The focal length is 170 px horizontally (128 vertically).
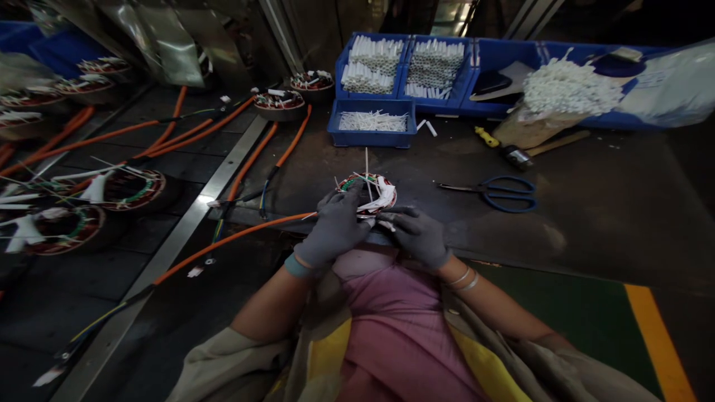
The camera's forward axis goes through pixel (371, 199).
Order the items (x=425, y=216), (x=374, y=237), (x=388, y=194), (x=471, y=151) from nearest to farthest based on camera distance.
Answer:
(x=425, y=216), (x=388, y=194), (x=374, y=237), (x=471, y=151)

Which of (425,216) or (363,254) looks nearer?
(425,216)

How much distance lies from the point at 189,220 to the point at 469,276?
0.55 m

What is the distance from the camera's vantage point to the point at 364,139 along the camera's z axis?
40.2 cm

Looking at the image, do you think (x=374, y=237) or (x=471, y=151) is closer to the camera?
(x=374, y=237)

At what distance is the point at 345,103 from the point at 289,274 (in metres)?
0.50

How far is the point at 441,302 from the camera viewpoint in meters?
0.32

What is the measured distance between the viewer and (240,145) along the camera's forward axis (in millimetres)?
444

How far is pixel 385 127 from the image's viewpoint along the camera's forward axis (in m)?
0.44

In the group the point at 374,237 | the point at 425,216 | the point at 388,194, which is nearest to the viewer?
the point at 425,216

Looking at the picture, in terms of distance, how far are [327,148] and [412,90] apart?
338 millimetres

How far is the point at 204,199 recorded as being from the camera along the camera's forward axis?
0.40 m

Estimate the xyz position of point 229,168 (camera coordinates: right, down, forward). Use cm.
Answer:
(-34.0, -10.0, 42.0)

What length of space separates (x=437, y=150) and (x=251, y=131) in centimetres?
49.0

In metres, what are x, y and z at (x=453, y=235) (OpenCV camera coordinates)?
(0.160, 0.093, 0.342)

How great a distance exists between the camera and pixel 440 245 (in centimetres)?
27.6

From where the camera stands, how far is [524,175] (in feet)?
1.34

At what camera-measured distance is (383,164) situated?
0.42 m

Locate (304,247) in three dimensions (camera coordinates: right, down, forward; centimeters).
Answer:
(-9.2, 8.8, 24.1)

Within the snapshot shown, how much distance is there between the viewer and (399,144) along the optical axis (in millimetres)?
411

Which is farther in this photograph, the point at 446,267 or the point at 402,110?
the point at 402,110

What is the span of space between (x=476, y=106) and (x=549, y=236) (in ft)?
1.36

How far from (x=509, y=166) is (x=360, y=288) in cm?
49.5
